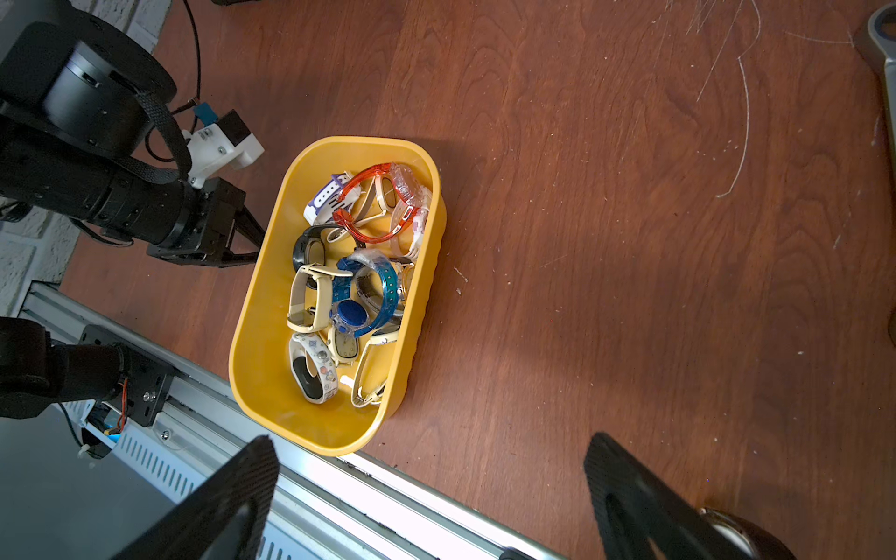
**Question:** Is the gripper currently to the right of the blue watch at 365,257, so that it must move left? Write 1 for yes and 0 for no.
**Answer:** 1

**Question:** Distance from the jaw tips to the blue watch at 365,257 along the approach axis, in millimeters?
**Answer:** About 190 mm, forward only.

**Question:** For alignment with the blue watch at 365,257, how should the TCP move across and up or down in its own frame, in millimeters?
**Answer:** Go 61 mm to the left and 22 mm down.

